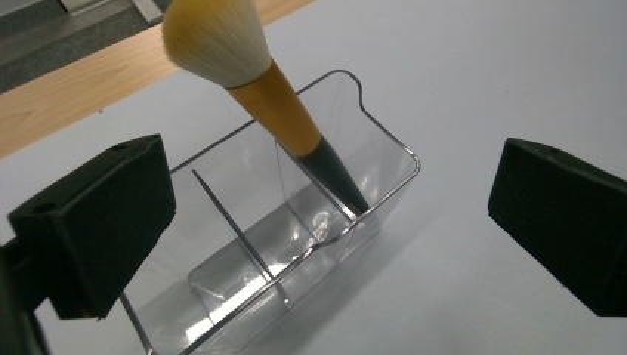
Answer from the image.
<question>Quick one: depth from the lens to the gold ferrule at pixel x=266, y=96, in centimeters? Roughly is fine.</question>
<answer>12 cm.</answer>
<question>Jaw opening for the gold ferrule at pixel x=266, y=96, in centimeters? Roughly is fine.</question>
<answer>2 cm.</answer>
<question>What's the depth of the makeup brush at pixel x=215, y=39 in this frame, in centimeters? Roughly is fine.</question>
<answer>9 cm.</answer>
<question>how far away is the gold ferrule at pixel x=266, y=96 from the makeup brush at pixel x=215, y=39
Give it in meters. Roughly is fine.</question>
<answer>0.03 m.</answer>
